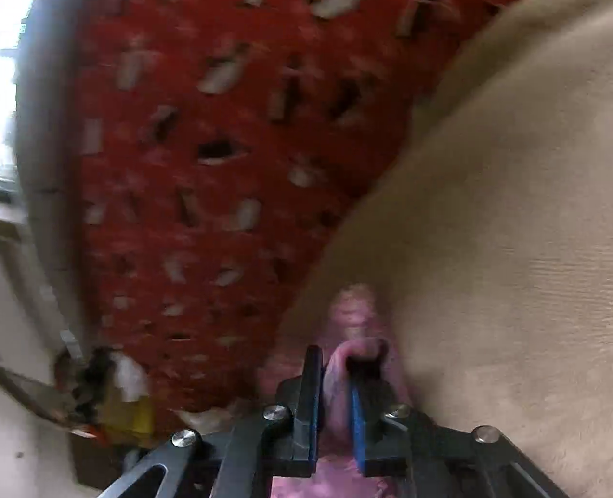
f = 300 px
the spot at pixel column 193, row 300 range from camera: 32.4 cm
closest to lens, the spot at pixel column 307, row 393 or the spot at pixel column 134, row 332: The spot at pixel column 307, row 393
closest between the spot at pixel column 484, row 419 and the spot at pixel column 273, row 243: The spot at pixel column 484, row 419
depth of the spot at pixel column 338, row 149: 21.0 cm
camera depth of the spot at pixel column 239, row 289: 31.4 cm
